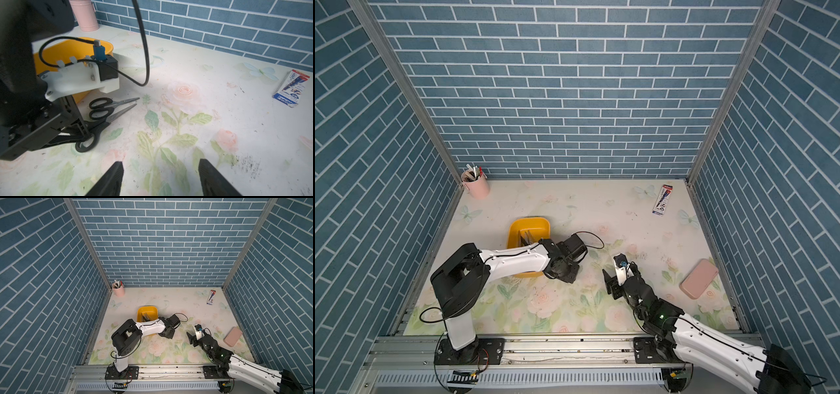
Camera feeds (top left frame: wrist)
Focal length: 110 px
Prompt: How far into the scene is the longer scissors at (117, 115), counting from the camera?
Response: roughly 255mm

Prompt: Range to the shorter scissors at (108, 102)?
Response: roughly 274mm

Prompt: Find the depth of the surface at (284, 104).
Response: roughly 301mm

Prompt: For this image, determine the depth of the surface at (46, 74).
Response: roughly 127mm

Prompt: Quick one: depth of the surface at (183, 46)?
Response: roughly 505mm

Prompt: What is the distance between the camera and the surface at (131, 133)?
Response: roughly 229mm

